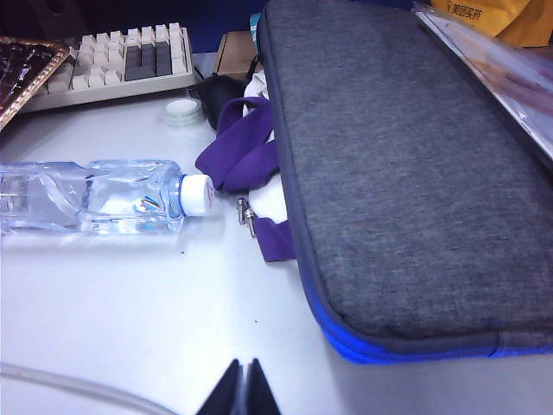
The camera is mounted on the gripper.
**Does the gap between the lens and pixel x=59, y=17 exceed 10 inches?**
yes

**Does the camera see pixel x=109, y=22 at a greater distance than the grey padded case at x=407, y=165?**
yes

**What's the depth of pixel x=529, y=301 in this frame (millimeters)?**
178

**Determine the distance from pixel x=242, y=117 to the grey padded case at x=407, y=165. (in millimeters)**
183

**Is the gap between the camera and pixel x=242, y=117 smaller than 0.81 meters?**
yes

